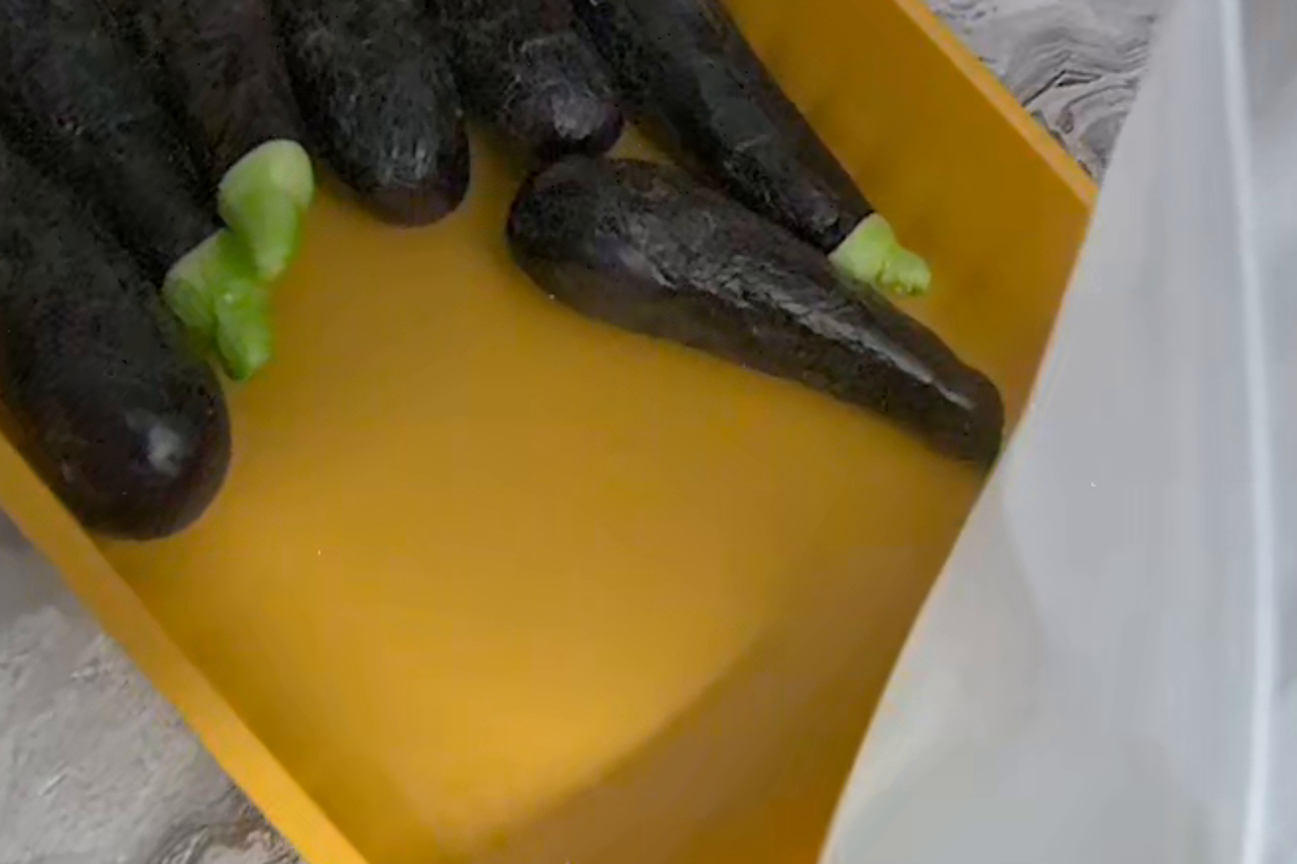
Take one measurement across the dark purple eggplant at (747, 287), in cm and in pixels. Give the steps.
Actual span ≈ 13.9 cm
Opposite edges: (516, 198), (990, 381)
Span in the image = √((990 − 516)² + (381 − 198)²) = 508 px
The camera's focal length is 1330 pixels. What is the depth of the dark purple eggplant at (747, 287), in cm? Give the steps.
Depth = focal length × actual span ÷ span in the image = 1330 × 13.9 ÷ 508 = 36.4 cm
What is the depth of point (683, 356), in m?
0.38
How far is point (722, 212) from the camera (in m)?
0.35
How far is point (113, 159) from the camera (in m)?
0.32
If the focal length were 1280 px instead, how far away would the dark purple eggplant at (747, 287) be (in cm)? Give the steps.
Depth = focal length × actual span ÷ span in the image = 1280 × 13.9 ÷ 508 = 35.0 cm
